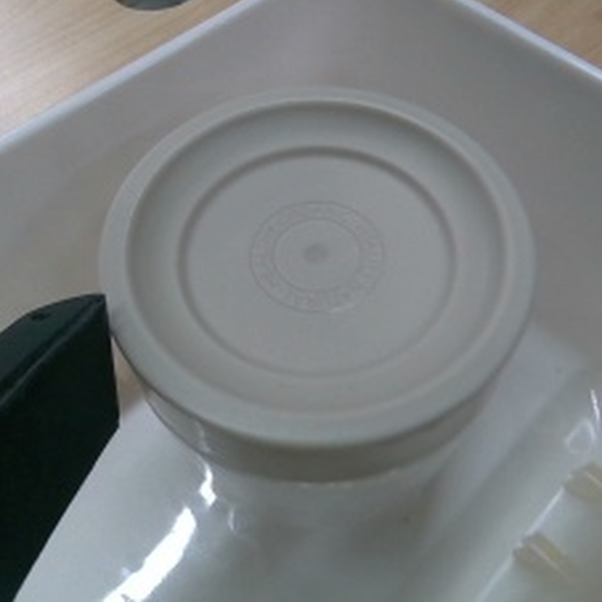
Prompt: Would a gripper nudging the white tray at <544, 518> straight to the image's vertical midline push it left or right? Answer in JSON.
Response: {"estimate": "left"}

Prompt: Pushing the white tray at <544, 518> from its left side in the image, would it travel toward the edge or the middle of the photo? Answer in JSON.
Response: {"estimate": "the edge"}

